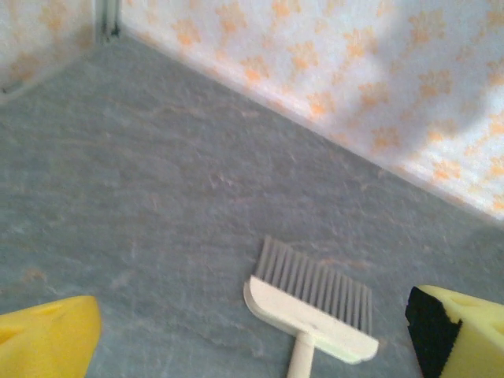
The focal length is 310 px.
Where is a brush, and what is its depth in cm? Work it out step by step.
Location: (300, 295)
Edge pixels: (244, 288), (373, 356)
Size in pixels = √((373 - 244)² + (356 - 288)²) = 146 px
True size ≈ 15.9 cm
Distance = focal length · true size / size in pixels = 310 · 15.9 / 146 = 33.8 cm
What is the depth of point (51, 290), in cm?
27.9
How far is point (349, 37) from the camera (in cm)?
50.2
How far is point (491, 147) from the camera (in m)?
0.56
